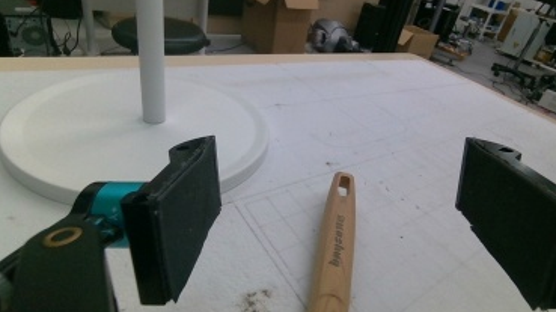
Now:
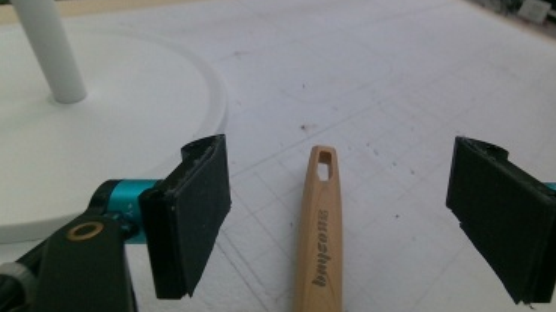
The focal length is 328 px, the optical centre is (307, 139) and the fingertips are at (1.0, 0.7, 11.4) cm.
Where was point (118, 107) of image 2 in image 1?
[187, 131]
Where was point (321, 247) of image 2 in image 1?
[337, 240]
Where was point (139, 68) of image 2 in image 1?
[203, 106]
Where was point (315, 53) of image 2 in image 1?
[342, 111]
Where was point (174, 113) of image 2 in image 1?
[228, 141]
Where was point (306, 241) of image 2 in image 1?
[325, 237]
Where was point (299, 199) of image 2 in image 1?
[321, 213]
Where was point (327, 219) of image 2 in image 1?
[344, 222]
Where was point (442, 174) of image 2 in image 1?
[443, 212]
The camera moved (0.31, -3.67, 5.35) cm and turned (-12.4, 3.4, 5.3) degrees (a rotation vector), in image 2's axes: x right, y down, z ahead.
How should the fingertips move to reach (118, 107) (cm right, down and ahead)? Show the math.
Same point in image 1: (187, 131)
Lens distortion: small
Corrected for the turn = (187, 131) rotated by (12.4, -3.4, -5.3) degrees = (157, 70)
Shift in x = 157 - 118 = 39 px
Pixels from centre = 157 - 307 = -150 px
Depth = (focal length · move right - pixels from centre · move ahead) / shift = (328 · 0.31 - (-150) · 5.35) / 39 = (101.68 - (-802.5)) / 39 = 904.18 / 39 = 23.2 cm
Right of the camera = (x - centre x) · depth / focal length = (118 - 307) · 23.2 / 328 = -13.4 cm
Down from the camera = (y - centre y) · depth / focal length = (107 - 139) · 23.2 / 328 = -2.3 cm
From the fingertips = (right, down, depth) - fingertips = (-13.4, -2.3, 23.2) - (1.0, 0.7, 11.4) = (-14.4, -3.0, 11.8) cm
Would closing now pinch that exact spot? no
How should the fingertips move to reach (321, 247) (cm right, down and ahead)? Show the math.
Same point in image 1: (337, 240)
Lens distortion: small
Corrected for the turn = (337, 240) rotated by (12.4, -3.4, -5.3) degrees = (322, 164)
Shift in y = 164 - 247 = -83 px
Pixels from centre = 164 - 139 = 25 px
Depth = (focal length · move down - pixels from centre · move ahead) / shift = (328 · (-3.67) - 25 · 5.35) / (-83) = (-1203.76 - 133.75) / (-83) = -1337.51 / (-83) = 16.1 cm
Right of the camera = (x - centre x) · depth / focal length = (321 - 307) · 16.1 / 328 = 0.7 cm
Down from the camera = (y - centre y) · depth / focal length = (247 - 139) · 16.1 / 328 = 5.3 cm
From the fingertips = (right, down, depth) - fingertips = (0.7, 5.3, 16.1) - (1.0, 0.7, 11.4) = (-0.3, 4.6, 4.7) cm
Would closing now pinch that exact spot? no
